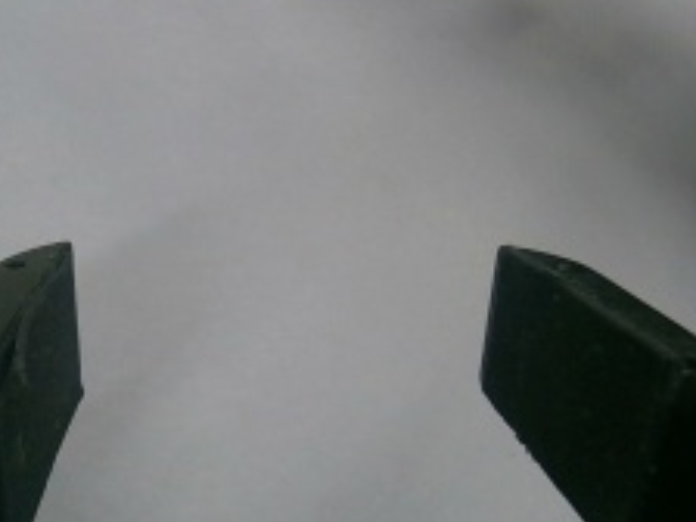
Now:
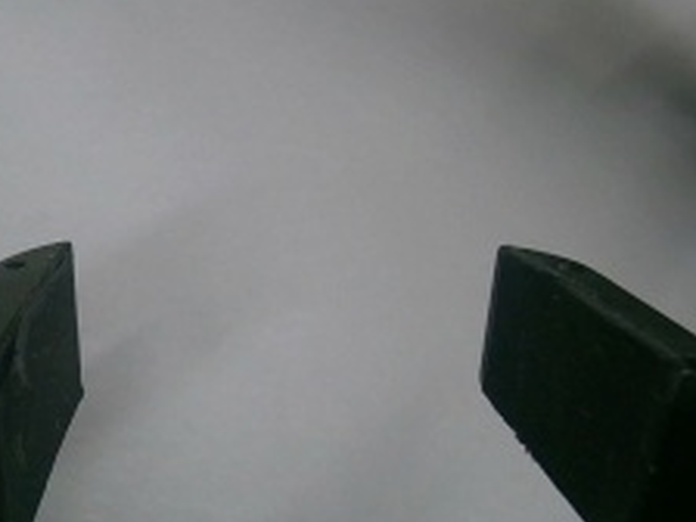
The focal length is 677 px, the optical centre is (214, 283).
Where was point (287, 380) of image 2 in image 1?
[215, 457]
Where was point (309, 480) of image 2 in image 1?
out of view
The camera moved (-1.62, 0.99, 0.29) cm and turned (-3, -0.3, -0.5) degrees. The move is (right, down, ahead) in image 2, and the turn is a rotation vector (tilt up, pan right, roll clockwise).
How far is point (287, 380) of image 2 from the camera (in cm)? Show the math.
Same point in image 1: (215, 457)
Lens distortion: small
With the camera's turn undone = (215, 457) rotated by (3, 0.3, 0.5) degrees = (217, 420)
Shift in x = 217 − 287 = -70 px
Pixels from centre = 217 − 214 = 3 px
Depth = (focal length × move right − pixels from centre × move ahead) ÷ shift = (677 × (-1.62) − 3 × 0.29) ÷ (-70) = (-1096.74 − 0.87) ÷ (-70) = -1097.61 ÷ (-70) = 15.7 cm
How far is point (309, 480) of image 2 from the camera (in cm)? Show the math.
Same point in image 1: out of view, so can't triangulate
Estimated depth ≈ 15.0 cm
